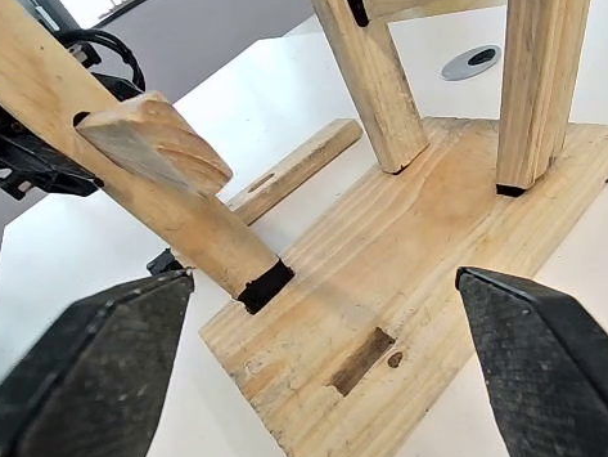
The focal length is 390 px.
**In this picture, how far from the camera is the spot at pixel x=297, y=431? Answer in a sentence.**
The depth is 163 mm.

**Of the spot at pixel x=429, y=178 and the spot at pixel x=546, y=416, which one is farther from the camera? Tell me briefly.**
Farther: the spot at pixel x=429, y=178

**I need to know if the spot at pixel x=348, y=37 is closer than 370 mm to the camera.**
yes

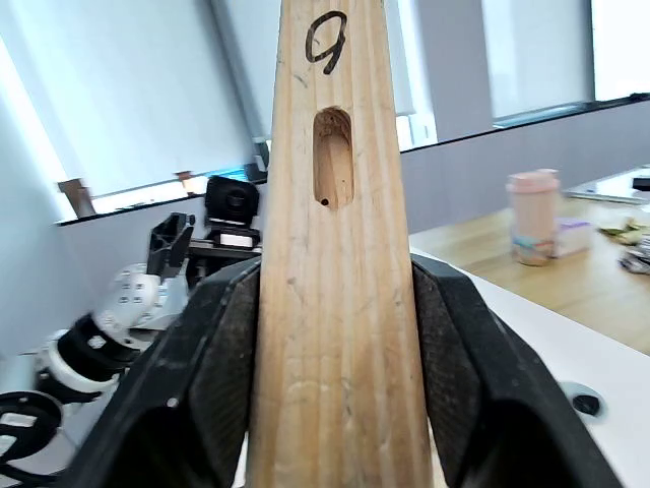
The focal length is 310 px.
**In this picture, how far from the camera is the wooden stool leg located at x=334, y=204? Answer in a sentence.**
The depth is 92 mm.

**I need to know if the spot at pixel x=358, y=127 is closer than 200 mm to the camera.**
yes

